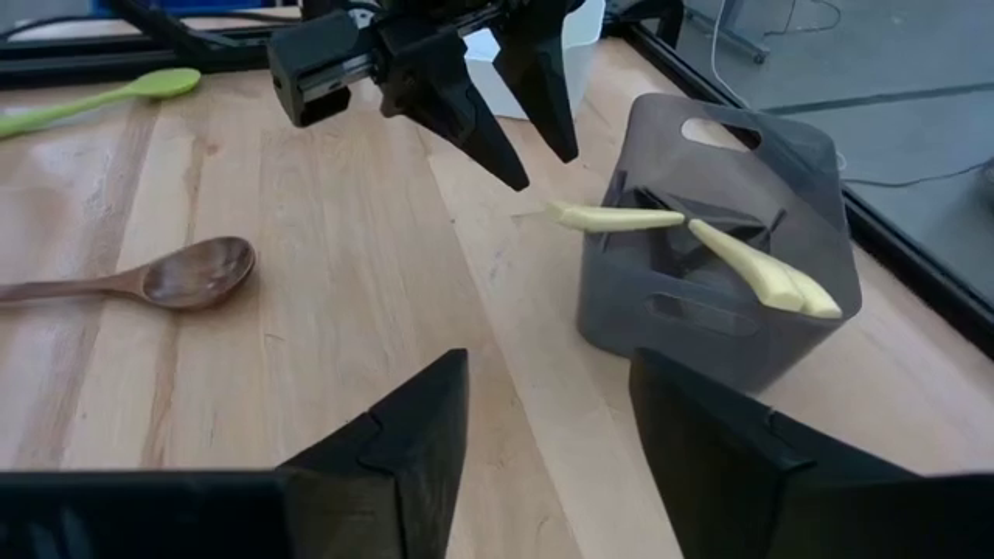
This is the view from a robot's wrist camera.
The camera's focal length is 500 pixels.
Measured along the approach axis, the fingertips are short of the grey bin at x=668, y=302 by 0.14m.
To line up with the wooden spoon at x=184, y=281, the gripper must shift left.
The forward distance from the fingertips along the approach axis to the wooden spoon at x=184, y=281 is 0.20m.
To line up with the grey bin, the gripper must shift right.
